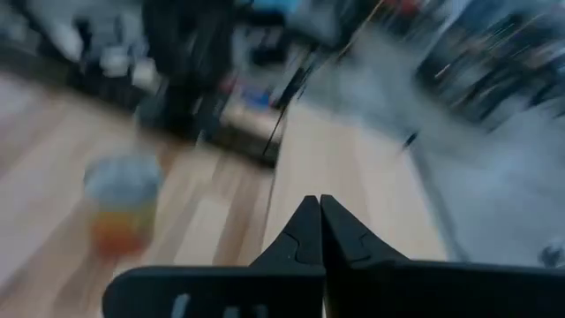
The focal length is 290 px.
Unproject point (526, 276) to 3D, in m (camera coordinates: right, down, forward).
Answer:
(0.028, 0.014, 0.033)

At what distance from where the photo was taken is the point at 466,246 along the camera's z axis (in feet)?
6.745

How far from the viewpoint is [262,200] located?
46.6 centimetres

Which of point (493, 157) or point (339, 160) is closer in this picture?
point (339, 160)

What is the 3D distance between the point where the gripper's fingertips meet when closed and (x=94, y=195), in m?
0.238

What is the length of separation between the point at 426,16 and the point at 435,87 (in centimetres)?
105.2

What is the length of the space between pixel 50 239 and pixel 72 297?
0.073 metres

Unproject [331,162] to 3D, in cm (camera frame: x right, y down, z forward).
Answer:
(5.5, 0.3, 34.4)

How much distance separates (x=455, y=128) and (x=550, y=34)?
1580mm

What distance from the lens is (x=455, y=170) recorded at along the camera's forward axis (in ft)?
9.645

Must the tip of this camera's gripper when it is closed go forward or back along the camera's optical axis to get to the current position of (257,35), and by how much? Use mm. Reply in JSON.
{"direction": "forward", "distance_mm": 187}

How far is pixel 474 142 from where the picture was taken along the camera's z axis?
3.750 m

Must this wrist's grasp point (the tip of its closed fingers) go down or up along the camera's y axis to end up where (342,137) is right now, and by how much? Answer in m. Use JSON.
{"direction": "up", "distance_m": 0.051}

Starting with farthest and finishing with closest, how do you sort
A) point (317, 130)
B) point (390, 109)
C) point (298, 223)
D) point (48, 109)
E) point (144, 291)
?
1. point (390, 109)
2. point (48, 109)
3. point (317, 130)
4. point (298, 223)
5. point (144, 291)

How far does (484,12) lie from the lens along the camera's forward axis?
3835 millimetres

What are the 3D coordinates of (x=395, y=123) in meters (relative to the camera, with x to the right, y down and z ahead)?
(1.235, -0.416, 3.206)

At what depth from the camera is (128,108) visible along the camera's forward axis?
479mm

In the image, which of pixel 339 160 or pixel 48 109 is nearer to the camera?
pixel 339 160

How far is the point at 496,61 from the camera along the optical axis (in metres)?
3.913

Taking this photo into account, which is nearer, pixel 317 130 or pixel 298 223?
pixel 298 223

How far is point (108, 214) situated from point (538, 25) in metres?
5.074

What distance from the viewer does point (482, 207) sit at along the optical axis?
8.411 ft

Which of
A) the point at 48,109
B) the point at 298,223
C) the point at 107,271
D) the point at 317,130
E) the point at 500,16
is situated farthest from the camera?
the point at 500,16

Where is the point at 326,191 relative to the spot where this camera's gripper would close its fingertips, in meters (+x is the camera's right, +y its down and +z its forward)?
(0.032, 0.014, 0.192)

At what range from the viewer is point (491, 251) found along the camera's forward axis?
2115 mm

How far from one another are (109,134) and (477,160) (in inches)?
150.37

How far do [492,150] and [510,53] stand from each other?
1344mm
